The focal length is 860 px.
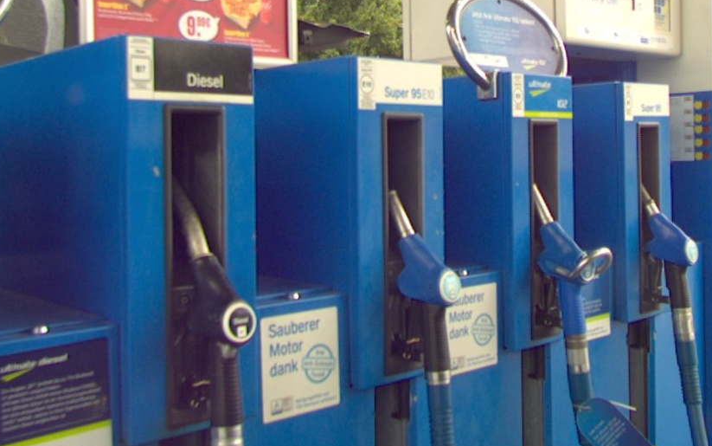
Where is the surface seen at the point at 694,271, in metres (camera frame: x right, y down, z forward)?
(4.52, 0.61, 11.52)

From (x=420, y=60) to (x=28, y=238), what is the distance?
134cm

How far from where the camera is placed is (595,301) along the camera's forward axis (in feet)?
30.8

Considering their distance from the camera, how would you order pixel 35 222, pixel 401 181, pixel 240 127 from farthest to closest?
pixel 35 222 → pixel 401 181 → pixel 240 127

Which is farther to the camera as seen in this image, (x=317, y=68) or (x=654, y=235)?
(x=654, y=235)

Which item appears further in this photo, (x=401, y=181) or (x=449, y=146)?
(x=401, y=181)

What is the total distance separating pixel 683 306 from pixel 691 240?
8.03m

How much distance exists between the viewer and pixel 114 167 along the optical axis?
1.90 m

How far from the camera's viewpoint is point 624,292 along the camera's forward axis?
9.96m

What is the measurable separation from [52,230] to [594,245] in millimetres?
13742

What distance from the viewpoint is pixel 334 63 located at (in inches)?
66.9

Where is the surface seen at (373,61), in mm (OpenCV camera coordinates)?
(33, -287, 1576)

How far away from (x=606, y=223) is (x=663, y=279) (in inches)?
405

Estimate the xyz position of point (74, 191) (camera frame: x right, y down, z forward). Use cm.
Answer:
(-69, -8, 212)

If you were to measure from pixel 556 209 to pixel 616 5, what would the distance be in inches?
1018

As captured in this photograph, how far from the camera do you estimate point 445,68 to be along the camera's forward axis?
1.53 meters

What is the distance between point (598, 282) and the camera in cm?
1076

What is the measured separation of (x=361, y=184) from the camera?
1969 mm

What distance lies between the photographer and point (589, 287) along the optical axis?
10.5 metres

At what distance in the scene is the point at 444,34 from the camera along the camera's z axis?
5.98 feet

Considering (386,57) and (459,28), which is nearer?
(386,57)

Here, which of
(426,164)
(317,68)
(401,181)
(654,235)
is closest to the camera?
(317,68)

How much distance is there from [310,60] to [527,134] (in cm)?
49
